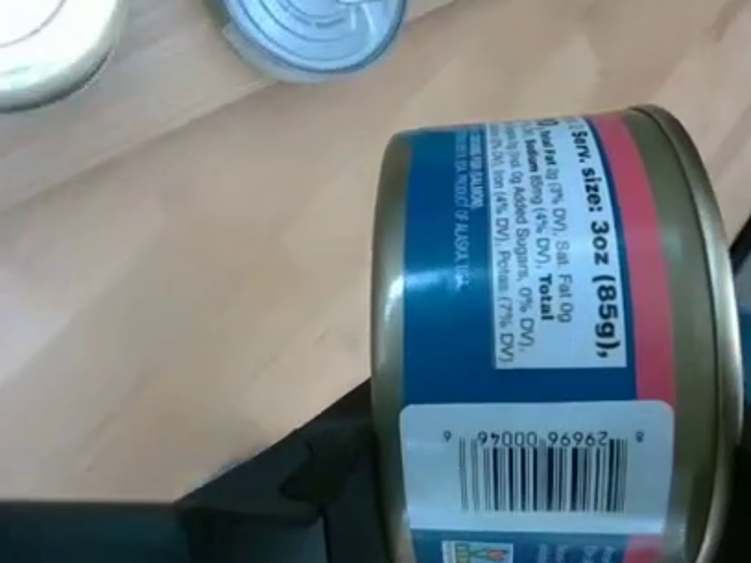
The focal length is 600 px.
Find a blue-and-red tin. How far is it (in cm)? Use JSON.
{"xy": [537, 327], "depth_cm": 7.2}
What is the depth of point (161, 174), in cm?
29.9
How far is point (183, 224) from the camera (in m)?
0.309
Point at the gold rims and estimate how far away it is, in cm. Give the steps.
Location: (716, 477)
Opposite edges: (369, 355), (740, 355)
Size in the image = 740 - 369 = 371 px
Real size ~ 4.5 cm
Depth = focal length * real size / size in the image = 600 * 4.5 / 371 = 7.3 cm
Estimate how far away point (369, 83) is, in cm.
35.2
